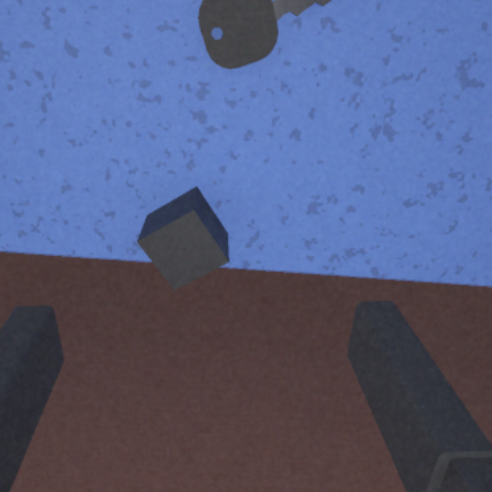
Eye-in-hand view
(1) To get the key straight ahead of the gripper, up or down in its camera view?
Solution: up
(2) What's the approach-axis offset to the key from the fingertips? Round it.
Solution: 8 cm
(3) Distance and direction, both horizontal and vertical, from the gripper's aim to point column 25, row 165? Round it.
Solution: 7 cm to the left, 2 cm up
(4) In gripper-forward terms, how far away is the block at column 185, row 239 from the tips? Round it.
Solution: 6 cm
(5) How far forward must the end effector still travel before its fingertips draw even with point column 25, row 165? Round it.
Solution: 9 cm
